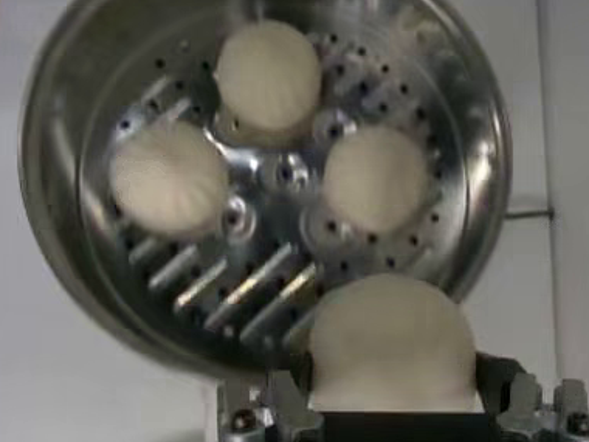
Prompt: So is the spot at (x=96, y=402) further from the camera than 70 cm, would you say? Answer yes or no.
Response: no

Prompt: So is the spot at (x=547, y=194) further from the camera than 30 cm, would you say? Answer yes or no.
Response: yes

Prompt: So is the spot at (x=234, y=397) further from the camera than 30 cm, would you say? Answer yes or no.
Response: no

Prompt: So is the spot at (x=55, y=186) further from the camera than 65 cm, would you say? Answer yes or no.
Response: no

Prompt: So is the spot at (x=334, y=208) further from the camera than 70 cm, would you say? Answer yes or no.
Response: no

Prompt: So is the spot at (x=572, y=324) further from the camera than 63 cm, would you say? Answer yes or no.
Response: no

